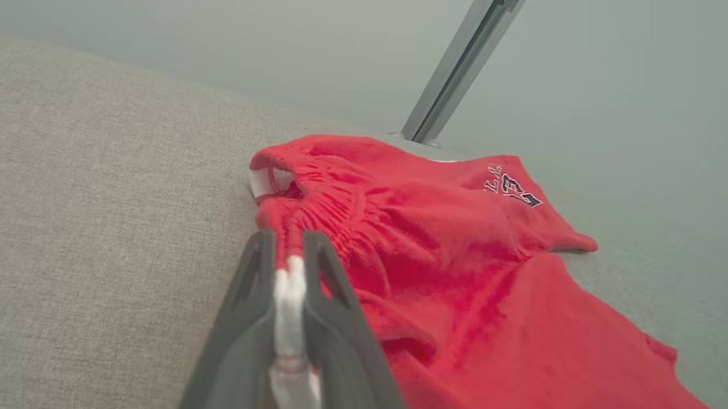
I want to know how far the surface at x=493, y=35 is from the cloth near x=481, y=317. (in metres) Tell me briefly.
The real-world distance between the surface at x=493, y=35 and the cloth near x=481, y=317 is approximately 0.580 metres.
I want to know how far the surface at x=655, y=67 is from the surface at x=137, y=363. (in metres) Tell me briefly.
The real-world distance between the surface at x=655, y=67 and the surface at x=137, y=363 is approximately 0.891 metres.
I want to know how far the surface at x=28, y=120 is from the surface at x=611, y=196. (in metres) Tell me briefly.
The real-world distance between the surface at x=28, y=120 and the surface at x=611, y=196 is approximately 0.988 metres.
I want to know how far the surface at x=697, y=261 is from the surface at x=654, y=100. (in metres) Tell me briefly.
The real-world distance between the surface at x=697, y=261 and the surface at x=654, y=100 is approximately 0.433 metres.
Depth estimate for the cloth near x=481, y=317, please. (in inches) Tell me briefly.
The depth of the cloth near x=481, y=317 is 9.2 inches.
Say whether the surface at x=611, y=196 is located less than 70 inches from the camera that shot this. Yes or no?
Yes
